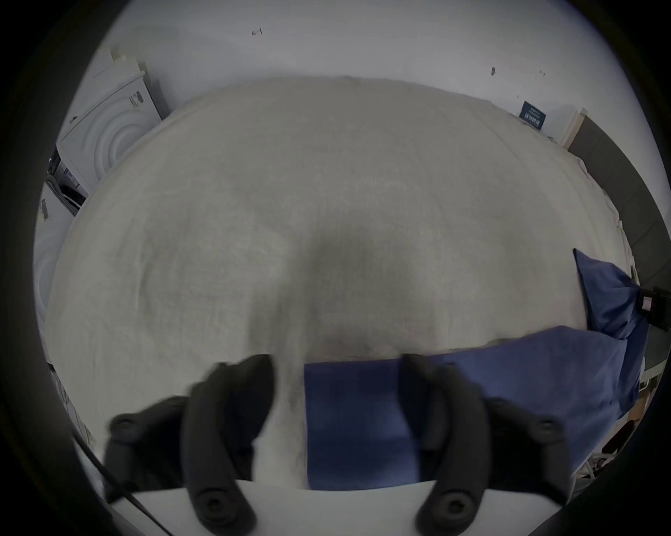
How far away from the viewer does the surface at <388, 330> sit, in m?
0.127m
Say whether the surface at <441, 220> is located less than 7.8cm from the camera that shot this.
nope
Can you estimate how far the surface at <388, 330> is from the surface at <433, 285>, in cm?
5.0cm
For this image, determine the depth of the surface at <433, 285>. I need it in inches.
5.5in
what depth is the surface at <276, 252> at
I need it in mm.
154mm
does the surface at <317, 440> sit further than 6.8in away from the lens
nope
